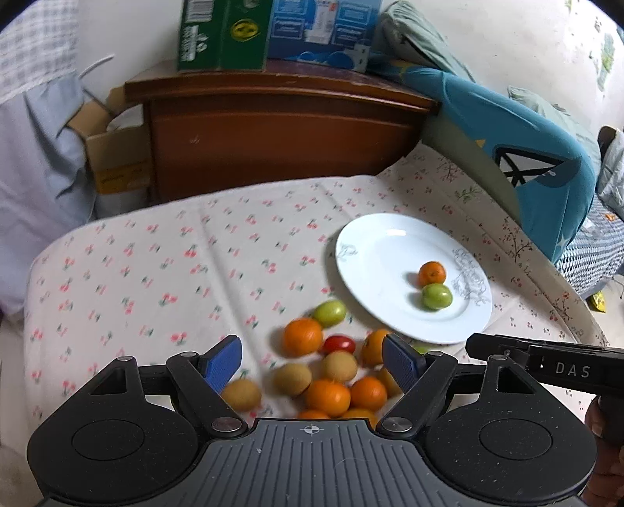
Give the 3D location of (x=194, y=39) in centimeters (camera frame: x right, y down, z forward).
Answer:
(-14.5, -28.2, 25.2)

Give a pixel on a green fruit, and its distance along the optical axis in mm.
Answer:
[436, 295], 285 mm

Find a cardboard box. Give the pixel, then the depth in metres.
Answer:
(113,156), 0.420 metres

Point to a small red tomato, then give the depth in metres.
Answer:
[339, 344], 0.237 metres

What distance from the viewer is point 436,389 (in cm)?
7.3

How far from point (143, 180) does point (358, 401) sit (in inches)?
21.45

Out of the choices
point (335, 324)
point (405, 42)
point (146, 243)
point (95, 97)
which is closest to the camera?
point (335, 324)

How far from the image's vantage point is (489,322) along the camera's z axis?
0.297 metres

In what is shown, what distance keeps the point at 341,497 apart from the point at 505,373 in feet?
0.235

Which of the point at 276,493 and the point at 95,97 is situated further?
the point at 95,97

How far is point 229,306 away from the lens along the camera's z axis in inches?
10.33

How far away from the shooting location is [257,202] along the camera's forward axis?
0.379m

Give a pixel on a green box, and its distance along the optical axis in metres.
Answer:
[222,35], 0.257 metres

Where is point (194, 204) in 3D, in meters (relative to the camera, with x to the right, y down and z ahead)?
(-0.155, -0.085, 0.354)

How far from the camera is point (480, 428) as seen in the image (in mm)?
53

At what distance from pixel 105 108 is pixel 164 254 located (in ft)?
1.989

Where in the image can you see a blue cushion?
(527,156)

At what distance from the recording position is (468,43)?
671 mm

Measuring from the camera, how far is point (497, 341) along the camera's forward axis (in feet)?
0.543

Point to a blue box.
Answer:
(323,27)

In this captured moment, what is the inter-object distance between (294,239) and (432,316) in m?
0.180

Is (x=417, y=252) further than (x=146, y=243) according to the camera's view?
Yes

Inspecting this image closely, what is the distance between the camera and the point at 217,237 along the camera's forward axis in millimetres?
321
